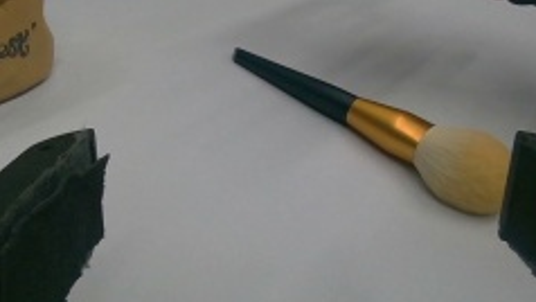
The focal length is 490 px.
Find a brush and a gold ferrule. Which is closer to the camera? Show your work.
Brush: pixel (460, 156), depth ≈ 23.5 cm
Gold ferrule: pixel (390, 127), depth ≈ 26.3 cm
Compare the depths: 23.5 < 26.3
Answer: brush
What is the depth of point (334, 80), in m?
0.335
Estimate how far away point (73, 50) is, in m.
0.313
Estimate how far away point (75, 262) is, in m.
0.084
